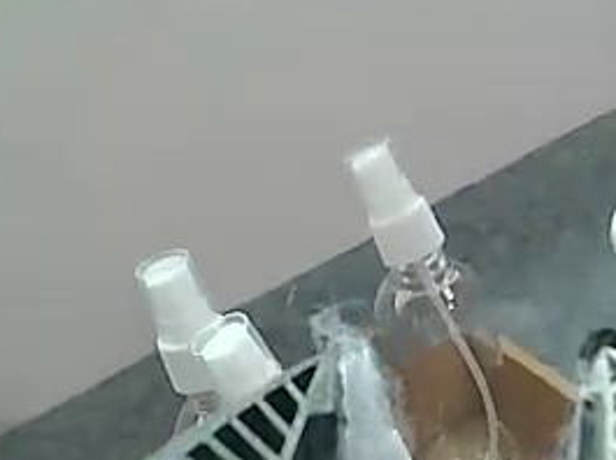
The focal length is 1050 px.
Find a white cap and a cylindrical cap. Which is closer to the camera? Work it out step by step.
White cap: at (407, 233), depth ≈ 35.3 cm
Cylindrical cap: at (231, 349), depth ≈ 27.9 cm
Comparison: 27.9 < 35.3
Answer: cylindrical cap
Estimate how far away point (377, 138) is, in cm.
56.8
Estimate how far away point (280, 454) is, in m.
0.118
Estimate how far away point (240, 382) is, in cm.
28.2
